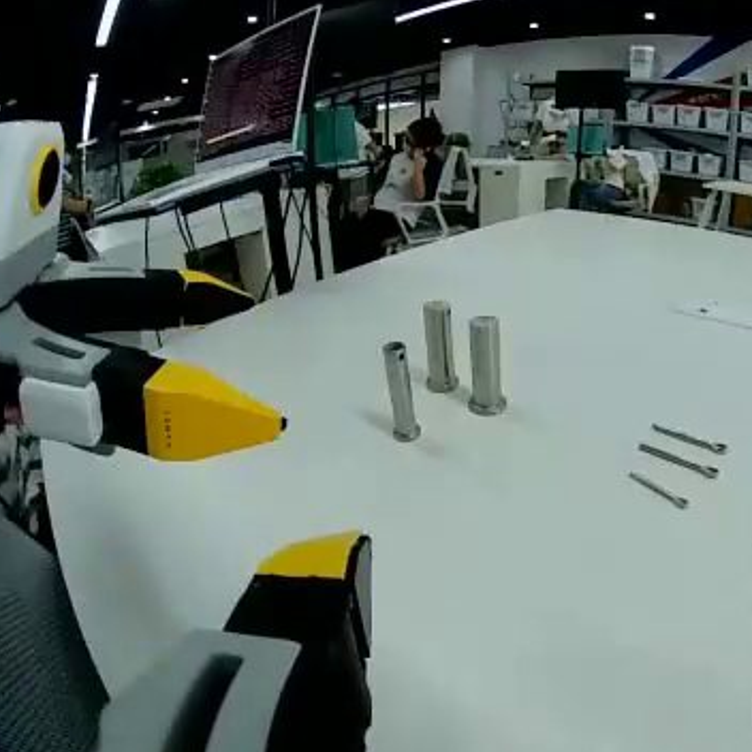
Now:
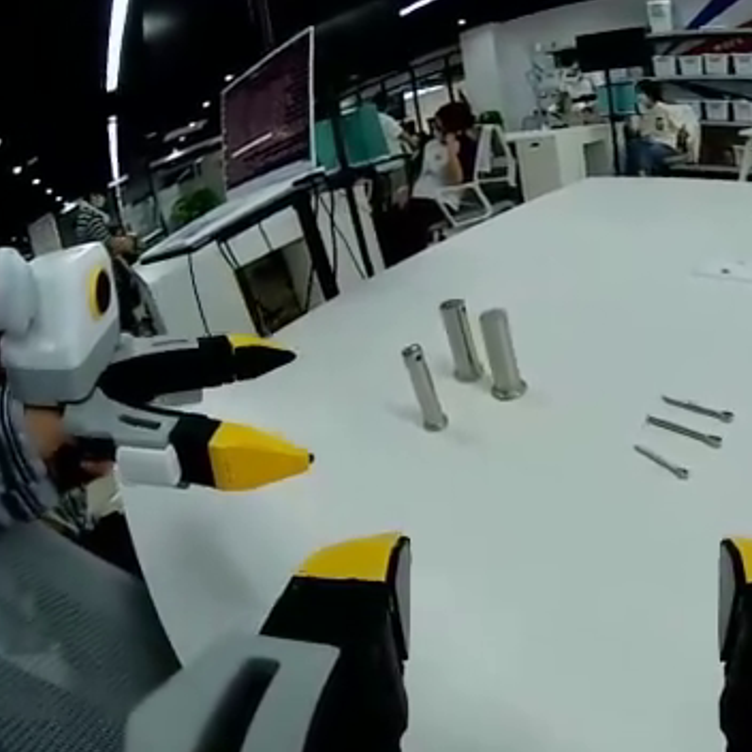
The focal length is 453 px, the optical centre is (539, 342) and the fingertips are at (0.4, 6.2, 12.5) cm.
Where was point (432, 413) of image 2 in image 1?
[405, 421]
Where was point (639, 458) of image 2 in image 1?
[633, 485]
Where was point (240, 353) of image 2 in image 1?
[192, 290]
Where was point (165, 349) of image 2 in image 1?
[104, 275]
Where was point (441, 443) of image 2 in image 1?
[412, 453]
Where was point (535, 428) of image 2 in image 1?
[517, 445]
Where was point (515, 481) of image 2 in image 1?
[502, 501]
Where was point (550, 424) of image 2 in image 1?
[533, 442]
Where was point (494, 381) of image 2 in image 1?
[473, 393]
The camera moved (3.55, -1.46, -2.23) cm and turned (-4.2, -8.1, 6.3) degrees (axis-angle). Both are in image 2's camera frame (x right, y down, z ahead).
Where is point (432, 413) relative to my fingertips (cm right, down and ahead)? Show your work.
Same point in image 1: (405, 421)
Lens distortion: small
Corrected for the turn = (405, 421) rotated by (4.2, 8.1, -6.3) degrees = (480, 396)
Disparity in x = 480 - 432 = 48 px
Pixels from centre = 480 - 539 = -59 px
Depth = (focal length * move right - pixels from centre * move ahead) / disparity = (453 * 3.55 - (-59) * (-2.23)) / 48 = (1608.15 - 131.57) / 48 = 1476.58 / 48 = 30.8 cm
Right of the camera ~ -7.5 cm
Down from the camera ~ 4.9 cm
From the fingertips = (right, down, depth) - fingertips = (-7.5, 4.9, 30.8) - (0.4, 6.2, 12.5) = (-7.9, -1.3, 18.3) cm
Is that point where the fingertips would close? no
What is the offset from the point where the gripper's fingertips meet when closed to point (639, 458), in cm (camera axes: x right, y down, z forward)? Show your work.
Same point in image 1: (633, 485)
Lens distortion: small
Corrected for the turn = (633, 485) rotated by (4.2, 8.1, -6.3) degrees = (714, 440)
Disparity in x = 714 - 639 = 75 px
Pixels from centre = 714 - 539 = 175 px
Depth = (focal length * move right - pixels from centre * move ahead) / disparity = (453 * 3.55 - 175 * (-2.23)) / 75 = (1608.15 - (-390.25)) / 75 = 1998.4 / 75 = 26.6 cm
Right of the camera ~ 6.1 cm
Down from the camera ~ 7.1 cm
From the fingertips = (right, down, depth) - fingertips = (6.1, 7.1, 26.6) - (0.4, 6.2, 12.5) = (5.7, 0.9, 14.1) cm
Is that point where the fingertips would close? no
